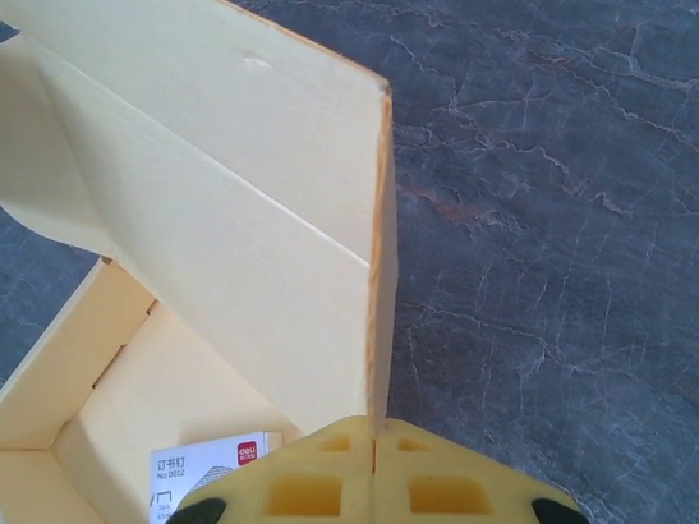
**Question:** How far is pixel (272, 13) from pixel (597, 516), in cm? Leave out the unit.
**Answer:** 29.9

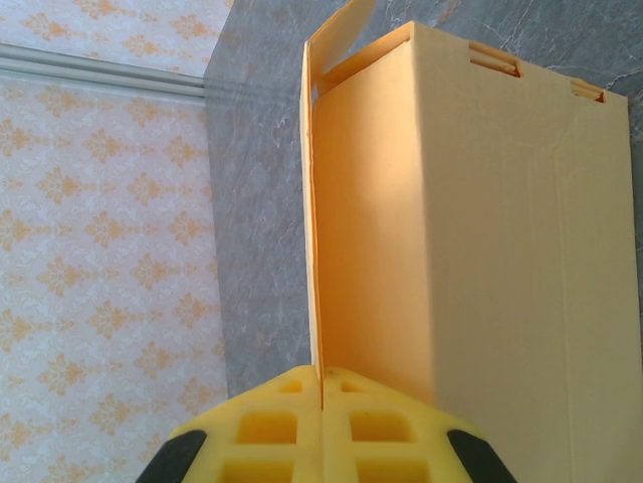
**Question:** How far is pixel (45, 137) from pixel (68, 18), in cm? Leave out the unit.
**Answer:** 17.9

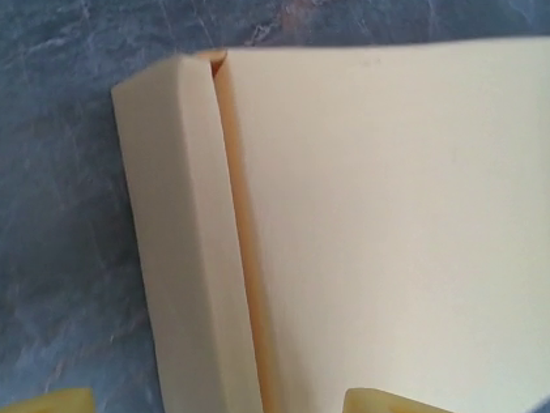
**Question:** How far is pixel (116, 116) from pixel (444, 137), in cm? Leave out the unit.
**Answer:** 7.7

